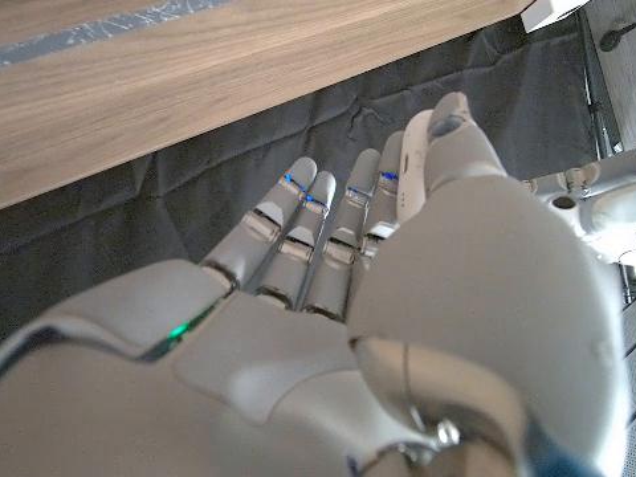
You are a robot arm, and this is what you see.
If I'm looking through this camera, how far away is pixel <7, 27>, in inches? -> 8.5
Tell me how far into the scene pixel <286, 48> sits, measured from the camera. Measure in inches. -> 15.1
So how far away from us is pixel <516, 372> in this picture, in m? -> 0.043
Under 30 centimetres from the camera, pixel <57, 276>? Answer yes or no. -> No.
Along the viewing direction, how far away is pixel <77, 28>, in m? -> 0.238
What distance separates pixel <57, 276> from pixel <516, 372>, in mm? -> 599
